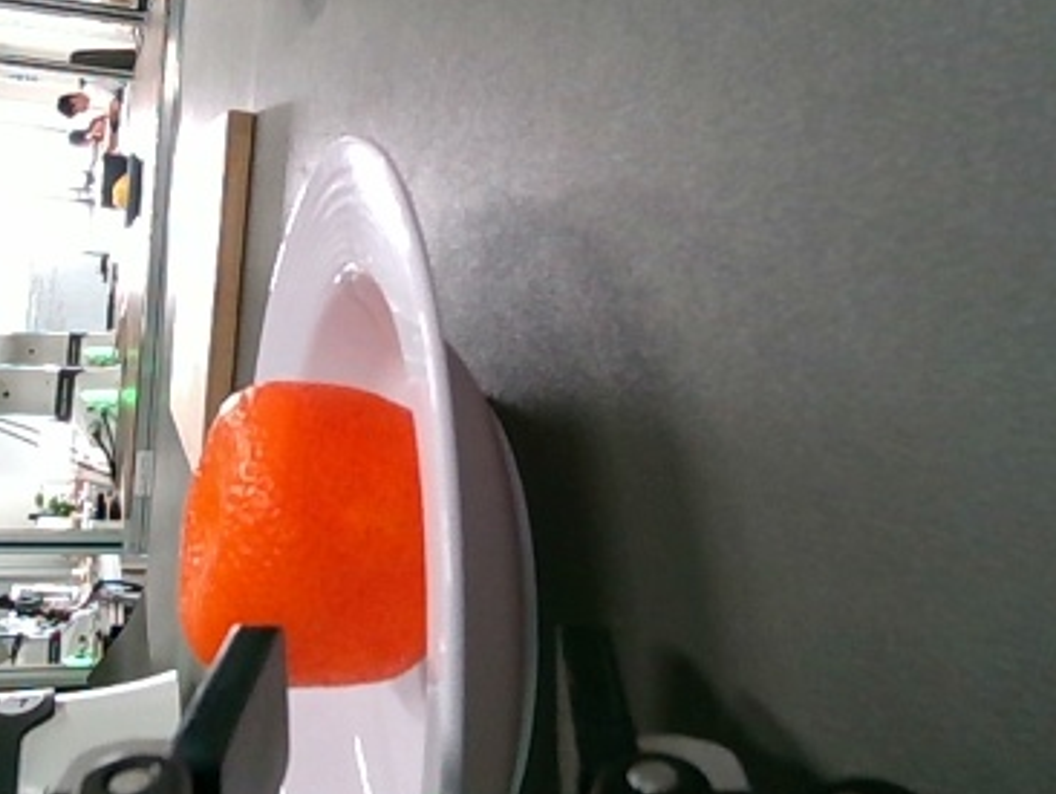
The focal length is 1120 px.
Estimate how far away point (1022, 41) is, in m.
0.113
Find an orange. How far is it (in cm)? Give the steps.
Pixel: (301, 515)
Endpoints: (302, 382), (302, 682)
Size in the image = 682 - 382 = 300 px
Real size ≈ 5.9 cm
Depth = focal length × real size / size in the image = 1120 × 5.9 / 300 = 22.0 cm
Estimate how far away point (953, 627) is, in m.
0.117
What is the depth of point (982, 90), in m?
0.118
